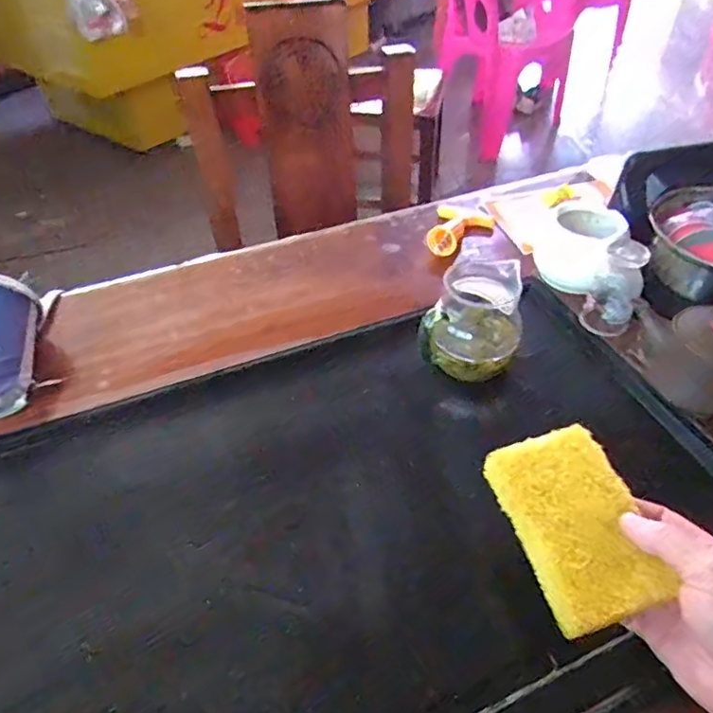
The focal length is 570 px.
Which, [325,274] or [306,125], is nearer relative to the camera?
[325,274]

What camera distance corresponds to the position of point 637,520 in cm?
36.7

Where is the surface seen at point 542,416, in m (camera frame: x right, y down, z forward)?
(0.197, 0.063, 0.606)

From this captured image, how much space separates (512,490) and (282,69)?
0.917 m

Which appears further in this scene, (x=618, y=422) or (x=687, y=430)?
(x=618, y=422)

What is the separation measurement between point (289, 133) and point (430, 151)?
1.053 meters

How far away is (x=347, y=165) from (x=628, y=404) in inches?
31.10

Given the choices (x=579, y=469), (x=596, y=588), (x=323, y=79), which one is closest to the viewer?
(x=596, y=588)

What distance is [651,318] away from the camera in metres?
0.541

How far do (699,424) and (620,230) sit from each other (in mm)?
218

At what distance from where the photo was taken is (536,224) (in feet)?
2.284

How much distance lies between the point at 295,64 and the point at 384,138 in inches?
9.65

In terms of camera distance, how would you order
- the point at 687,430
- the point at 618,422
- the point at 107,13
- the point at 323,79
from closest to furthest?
the point at 687,430 < the point at 618,422 < the point at 323,79 < the point at 107,13

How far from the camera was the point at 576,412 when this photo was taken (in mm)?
629

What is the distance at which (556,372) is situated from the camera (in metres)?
0.655

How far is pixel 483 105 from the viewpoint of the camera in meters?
2.613

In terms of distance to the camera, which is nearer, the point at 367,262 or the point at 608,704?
the point at 608,704

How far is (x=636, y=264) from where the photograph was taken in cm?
55.6

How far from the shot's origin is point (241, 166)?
3.600ft

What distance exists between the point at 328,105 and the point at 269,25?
6.48 inches

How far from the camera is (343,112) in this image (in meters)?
1.080

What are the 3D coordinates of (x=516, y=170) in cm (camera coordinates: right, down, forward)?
(74.4, -86.3, 264.0)

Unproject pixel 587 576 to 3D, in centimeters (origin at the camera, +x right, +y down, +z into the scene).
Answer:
(14.1, 13.4, 34.8)
